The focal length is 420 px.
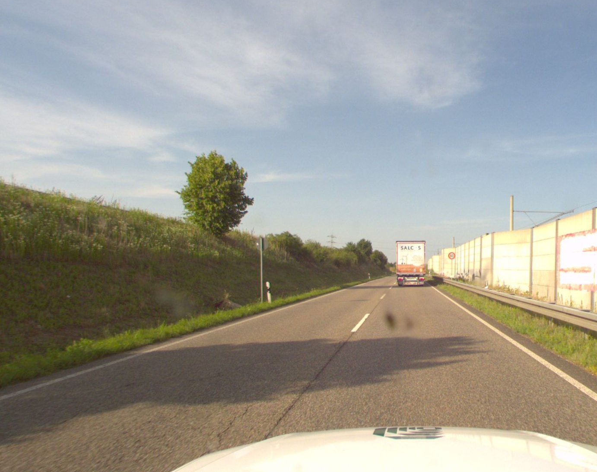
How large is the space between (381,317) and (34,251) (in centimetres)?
1043

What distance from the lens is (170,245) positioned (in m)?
22.9

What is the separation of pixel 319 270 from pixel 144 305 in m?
34.9

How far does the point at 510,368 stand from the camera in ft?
18.5

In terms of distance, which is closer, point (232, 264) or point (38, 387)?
point (38, 387)

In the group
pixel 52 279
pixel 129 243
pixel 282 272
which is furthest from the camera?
pixel 282 272

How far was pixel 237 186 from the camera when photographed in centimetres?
3163

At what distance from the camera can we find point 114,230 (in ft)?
68.4

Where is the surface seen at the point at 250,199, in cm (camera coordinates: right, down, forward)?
(-315, -265, 3378)

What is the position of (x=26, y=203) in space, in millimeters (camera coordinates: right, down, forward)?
(-9623, -1064, 18621)

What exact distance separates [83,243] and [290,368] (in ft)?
41.2

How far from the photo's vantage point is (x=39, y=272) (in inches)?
544

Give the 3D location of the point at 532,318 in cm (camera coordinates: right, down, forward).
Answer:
(626, 215, 1002)

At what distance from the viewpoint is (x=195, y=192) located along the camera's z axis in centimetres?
3185

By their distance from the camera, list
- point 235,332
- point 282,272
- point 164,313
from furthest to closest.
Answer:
point 282,272 > point 164,313 > point 235,332

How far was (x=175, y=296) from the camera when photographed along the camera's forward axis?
17280 millimetres

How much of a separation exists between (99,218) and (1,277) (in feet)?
18.1

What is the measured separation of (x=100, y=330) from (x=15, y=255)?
359 cm

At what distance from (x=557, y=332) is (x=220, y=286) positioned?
16.4 m

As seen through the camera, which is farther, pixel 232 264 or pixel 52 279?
pixel 232 264

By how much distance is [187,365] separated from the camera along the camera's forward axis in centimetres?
732

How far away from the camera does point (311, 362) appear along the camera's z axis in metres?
7.00

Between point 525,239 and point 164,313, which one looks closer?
point 164,313
